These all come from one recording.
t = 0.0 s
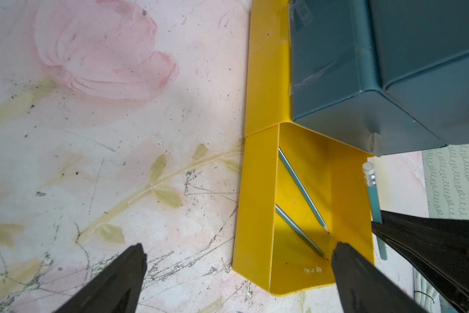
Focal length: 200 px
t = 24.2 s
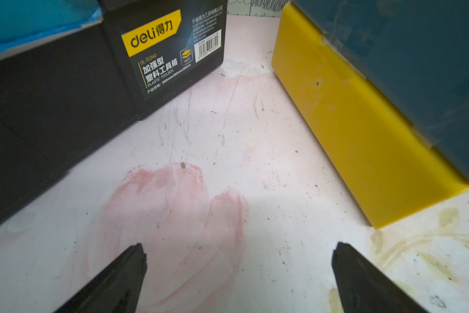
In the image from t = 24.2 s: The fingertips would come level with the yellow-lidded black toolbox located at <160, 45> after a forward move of 12.0 cm.
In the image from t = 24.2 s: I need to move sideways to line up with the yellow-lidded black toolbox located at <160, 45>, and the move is 6.5 cm left.
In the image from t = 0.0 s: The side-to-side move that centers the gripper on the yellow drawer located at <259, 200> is 2.0 cm right.
